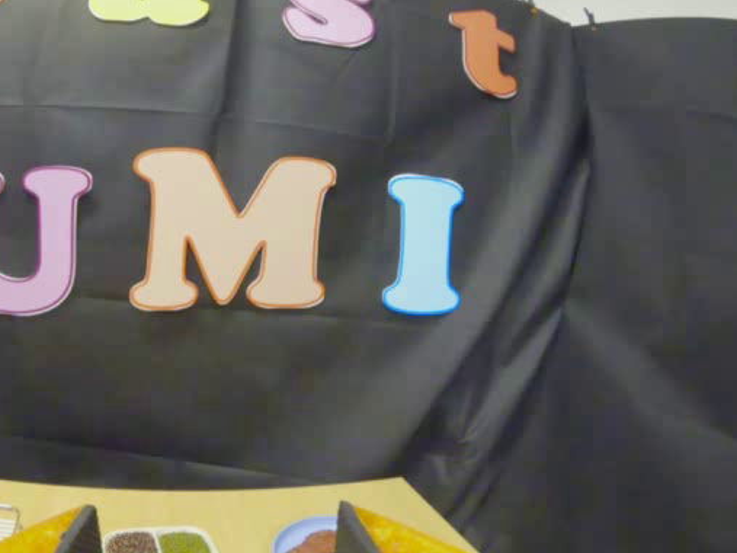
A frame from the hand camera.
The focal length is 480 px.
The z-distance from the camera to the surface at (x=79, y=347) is 29 inches.
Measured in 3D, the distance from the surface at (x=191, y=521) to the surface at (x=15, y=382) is 18 inches.
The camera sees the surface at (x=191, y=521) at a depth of 23 inches.
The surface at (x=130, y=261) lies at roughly 30 inches from the camera.
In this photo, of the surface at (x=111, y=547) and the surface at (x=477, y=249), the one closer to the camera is the surface at (x=111, y=547).
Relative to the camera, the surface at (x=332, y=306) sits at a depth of 35 inches.
